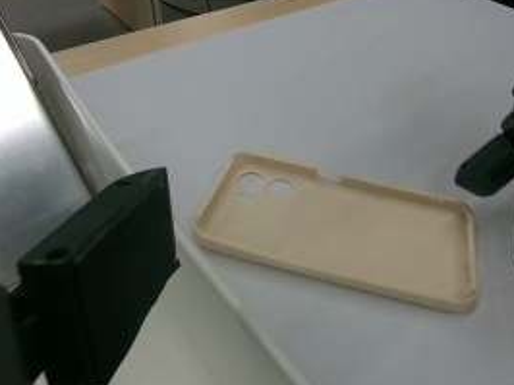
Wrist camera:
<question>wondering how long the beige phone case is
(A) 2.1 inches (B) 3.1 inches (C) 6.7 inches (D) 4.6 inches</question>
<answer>(C) 6.7 inches</answer>
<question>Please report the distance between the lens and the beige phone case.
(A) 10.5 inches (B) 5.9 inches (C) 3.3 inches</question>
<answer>(A) 10.5 inches</answer>
